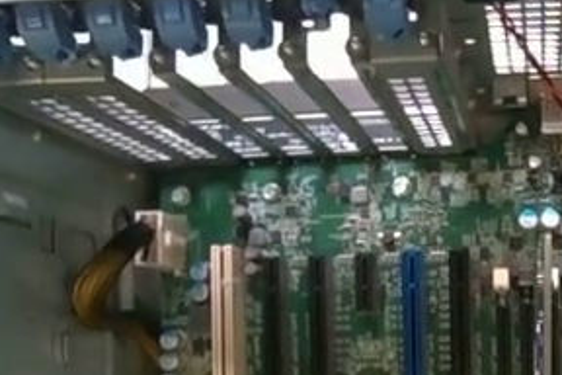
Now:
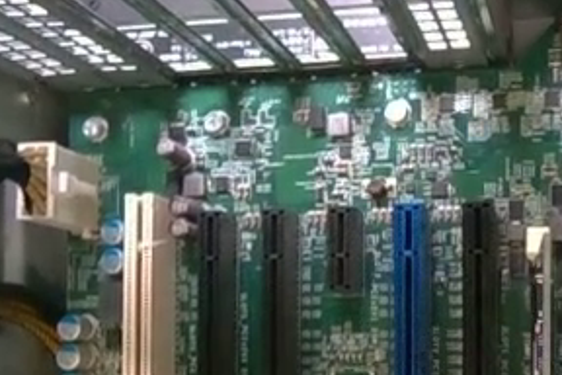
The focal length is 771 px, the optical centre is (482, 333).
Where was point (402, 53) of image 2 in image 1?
[404, 146]
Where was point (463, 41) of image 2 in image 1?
[447, 141]
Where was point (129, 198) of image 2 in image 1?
[214, 248]
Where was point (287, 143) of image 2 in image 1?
[322, 207]
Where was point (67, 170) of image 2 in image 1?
[170, 230]
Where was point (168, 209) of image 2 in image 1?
[242, 256]
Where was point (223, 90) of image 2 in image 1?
[274, 169]
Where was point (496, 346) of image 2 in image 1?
[473, 347]
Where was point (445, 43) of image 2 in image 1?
[435, 143]
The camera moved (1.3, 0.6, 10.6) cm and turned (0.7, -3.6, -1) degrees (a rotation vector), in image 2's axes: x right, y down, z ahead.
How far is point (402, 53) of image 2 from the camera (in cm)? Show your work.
Same point in image 1: (404, 146)
Lens distortion: small
With the camera's turn undone = (404, 146) rotated by (-0.7, 3.6, 1) degrees = (456, 156)
Parallax in y = 156 - 53 = 103 px
Pixels from centre = 156 - 333 = -177 px
Depth = (focal length * move down - pixels from centre * move ahead) / parallax = (771 * 0.6 - (-177) * 10.6) / 103 = (462.6 - (-1876.2)) / 103 = 2338.8 / 103 = 22.7 cm
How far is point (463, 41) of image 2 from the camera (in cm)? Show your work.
Same point in image 1: (447, 141)
Lens distortion: small
With the camera's turn undone = (447, 141) rotated by (-0.7, 3.6, 1) degrees = (499, 151)
Parallax in y = 151 - 41 = 110 px
Pixels from centre = 151 - 333 = -182 px
Depth = (focal length * move down - pixels from centre * move ahead) / parallax = (771 * 0.6 - (-182) * 10.6) / 110 = (462.6 - (-1929.2)) / 110 = 2391.8 / 110 = 21.7 cm
